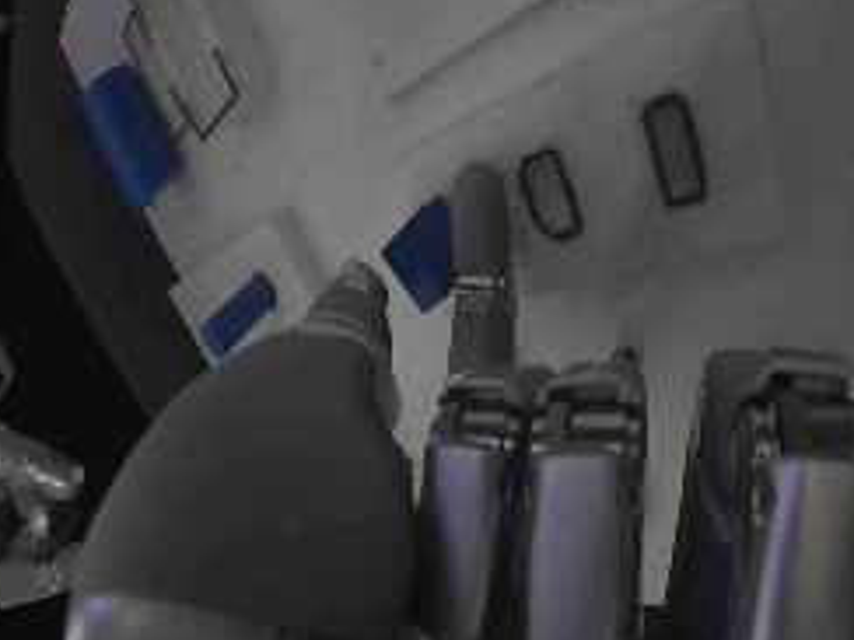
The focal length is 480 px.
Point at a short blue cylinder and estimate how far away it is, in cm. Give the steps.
Location: (131, 141)
Edge pixels: (102, 77), (158, 194)
Apparent span = √((158 − 102)² + (194 − 77)²) = 130 px
Actual span ≈ 6.1 cm
Distance from the camera = focal length × actual span ÷ apparent span = 480 × 6.1 ÷ 130 = 22.5 cm
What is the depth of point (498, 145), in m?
0.137
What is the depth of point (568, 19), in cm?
11.4
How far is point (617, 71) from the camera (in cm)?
10.7
